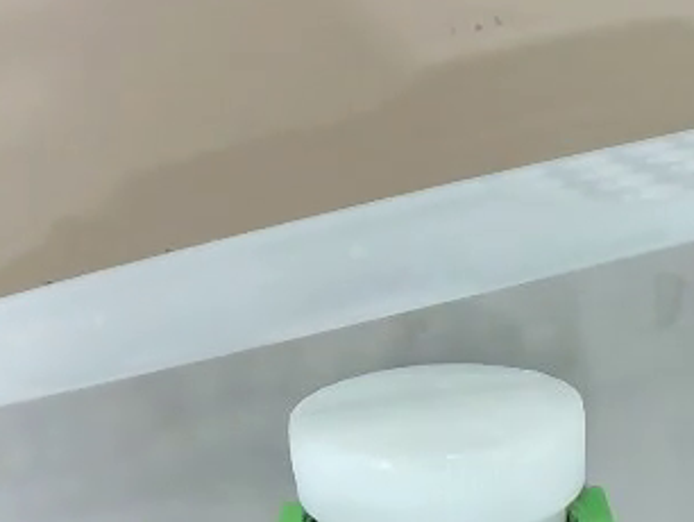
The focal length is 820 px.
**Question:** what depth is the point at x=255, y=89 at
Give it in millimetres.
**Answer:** 152 mm

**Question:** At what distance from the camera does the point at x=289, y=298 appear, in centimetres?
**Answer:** 9 cm

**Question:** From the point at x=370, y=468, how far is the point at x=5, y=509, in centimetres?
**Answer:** 10 cm

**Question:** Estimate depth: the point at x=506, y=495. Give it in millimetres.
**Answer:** 124 mm

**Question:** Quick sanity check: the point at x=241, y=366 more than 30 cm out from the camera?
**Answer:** no

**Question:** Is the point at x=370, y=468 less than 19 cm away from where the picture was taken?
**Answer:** yes

